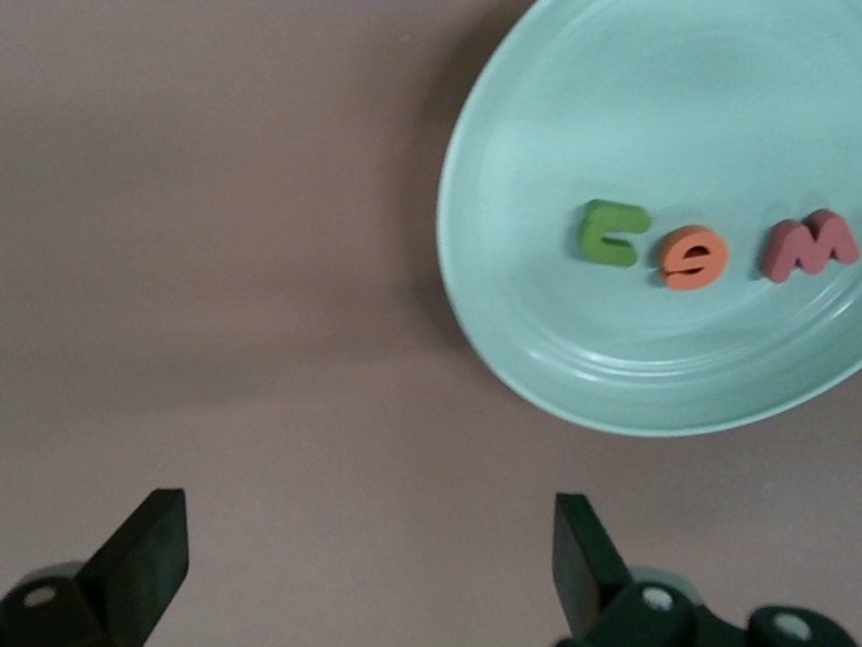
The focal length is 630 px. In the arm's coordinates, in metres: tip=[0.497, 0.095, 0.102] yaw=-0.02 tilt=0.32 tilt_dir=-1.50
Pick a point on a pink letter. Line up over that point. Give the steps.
Pink letter: pixel (807, 245)
Where the gripper would land: (380, 314)
Offset right in the picture ≈ 0.167 m
Offset up in the picture ≈ 0.032 m
Picture right, in the arm's axes = (cos(yaw), sin(yaw)) = (cos(-0.02), sin(-0.02)) = (1.000, -0.020)
Picture up, in the arm's axes = (-sin(yaw), cos(yaw)) = (0.020, 1.000)
Move = offset right * picture right + offset up * picture up = 0.167 * (1.000, -0.020) + 0.032 * (0.020, 1.000) = (0.168, 0.029) m
New position = tip + move = (0.497, 0.095) + (0.168, 0.029) = (0.665, 0.124) m
Length of the move = sqrt(0.168^2 + 0.029^2) = 0.170 m
Lined up already (within 0.02 m)? 0.170 >= 0.02, so no
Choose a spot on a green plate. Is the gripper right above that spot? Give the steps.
Green plate: pixel (721, 75)
Where the gripper would land: (380, 314)
Offset right in the picture ≈ 0.122 m
Offset up in the picture ≈ 0.095 m
Picture right, in the arm's axes = (cos(yaw), sin(yaw)) = (cos(-0.02), sin(-0.02)) = (1.000, -0.020)
Picture up, in the arm's axes = (-sin(yaw), cos(yaw)) = (0.020, 1.000)
Move = offset right * picture right + offset up * picture up = 0.122 * (1.000, -0.020) + 0.095 * (0.020, 1.000) = (0.124, 0.093) m
New position = tip + move = (0.497, 0.095) + (0.124, 0.093) = (0.621, 0.188) m
Length of the move = sqrt(0.124^2 + 0.093^2) = 0.155 m
Lined up (within 0.02 m)? 0.155 >= 0.02, so no
